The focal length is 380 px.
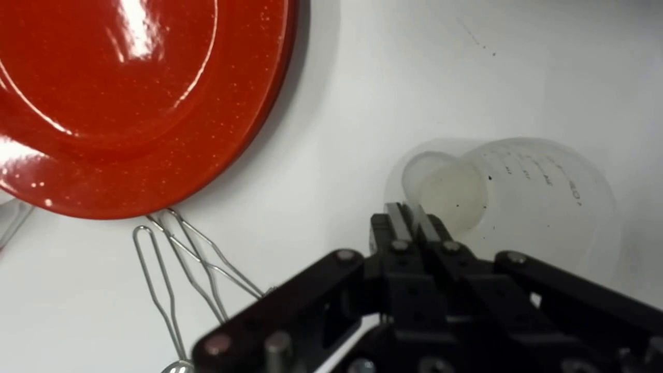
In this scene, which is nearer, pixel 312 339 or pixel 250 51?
pixel 312 339

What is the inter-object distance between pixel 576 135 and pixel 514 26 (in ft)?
0.227

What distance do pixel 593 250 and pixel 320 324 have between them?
0.605 feet

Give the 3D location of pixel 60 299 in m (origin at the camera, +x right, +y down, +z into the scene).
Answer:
(-0.211, 0.088, 0.297)

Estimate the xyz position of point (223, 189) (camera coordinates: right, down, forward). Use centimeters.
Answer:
(-7.2, 0.2, 25.3)

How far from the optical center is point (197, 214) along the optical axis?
261 millimetres

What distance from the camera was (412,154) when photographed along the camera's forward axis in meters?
0.227

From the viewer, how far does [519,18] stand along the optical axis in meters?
0.202

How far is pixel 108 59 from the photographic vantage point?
9.27 inches

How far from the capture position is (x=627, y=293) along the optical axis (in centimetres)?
22.3

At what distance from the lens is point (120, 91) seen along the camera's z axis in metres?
0.238

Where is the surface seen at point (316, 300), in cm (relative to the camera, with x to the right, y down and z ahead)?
(-0.4, 3.0, 10.2)

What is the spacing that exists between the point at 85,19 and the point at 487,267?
0.262 m

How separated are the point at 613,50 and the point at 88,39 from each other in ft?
0.984

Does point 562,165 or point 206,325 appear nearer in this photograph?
point 562,165

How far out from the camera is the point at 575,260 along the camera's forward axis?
0.213 metres

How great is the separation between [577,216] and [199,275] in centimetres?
24.4

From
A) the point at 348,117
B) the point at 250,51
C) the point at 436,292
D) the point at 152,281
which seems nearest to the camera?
the point at 436,292

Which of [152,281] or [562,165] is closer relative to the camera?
[562,165]

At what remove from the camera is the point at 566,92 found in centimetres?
20.6

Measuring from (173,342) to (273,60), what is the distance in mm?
223

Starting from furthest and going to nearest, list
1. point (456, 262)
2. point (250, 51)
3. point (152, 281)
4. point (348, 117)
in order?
point (152, 281) → point (348, 117) → point (250, 51) → point (456, 262)

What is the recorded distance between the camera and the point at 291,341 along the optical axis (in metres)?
0.090
